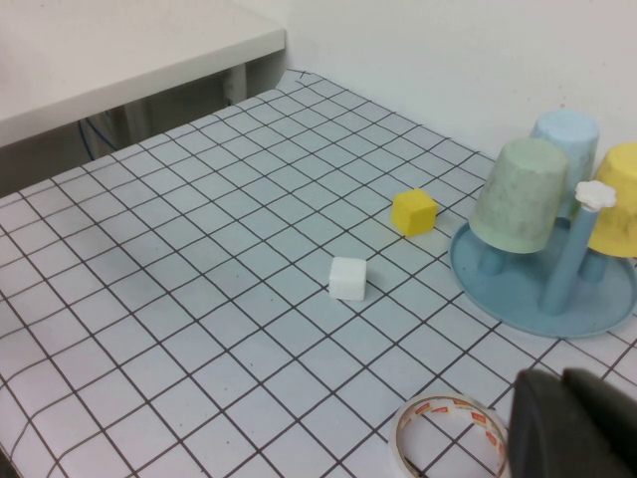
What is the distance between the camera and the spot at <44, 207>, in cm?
Approx. 65 cm

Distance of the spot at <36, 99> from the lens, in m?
Approx. 0.78 m

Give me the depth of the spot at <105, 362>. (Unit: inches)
Approx. 20 in

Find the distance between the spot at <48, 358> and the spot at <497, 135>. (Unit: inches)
Approx. 22 in

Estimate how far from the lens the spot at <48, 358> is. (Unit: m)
Approx. 0.50 m

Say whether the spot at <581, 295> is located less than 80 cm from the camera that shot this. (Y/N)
Y

